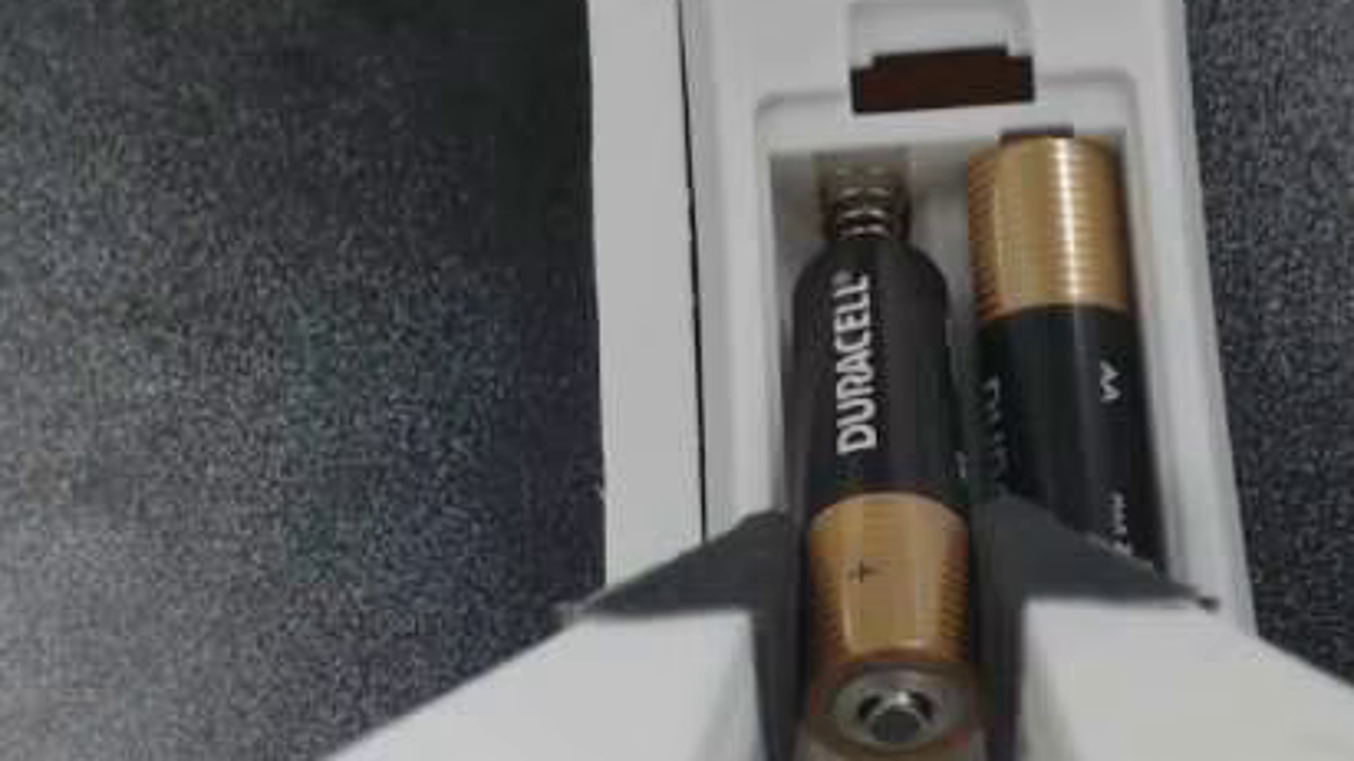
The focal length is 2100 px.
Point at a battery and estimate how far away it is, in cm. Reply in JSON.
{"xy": [1065, 400], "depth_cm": 17.3}
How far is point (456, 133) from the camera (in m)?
0.206
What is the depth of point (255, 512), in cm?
19.5
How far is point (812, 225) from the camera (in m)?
0.181
